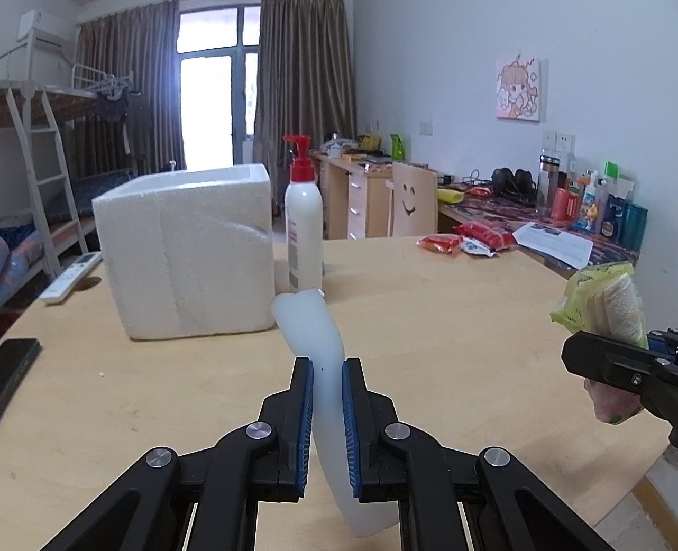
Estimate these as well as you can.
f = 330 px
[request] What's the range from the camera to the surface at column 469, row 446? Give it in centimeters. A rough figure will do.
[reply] 21
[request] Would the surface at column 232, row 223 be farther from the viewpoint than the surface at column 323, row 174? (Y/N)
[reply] N
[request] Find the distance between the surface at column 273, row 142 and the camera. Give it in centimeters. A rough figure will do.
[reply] 329
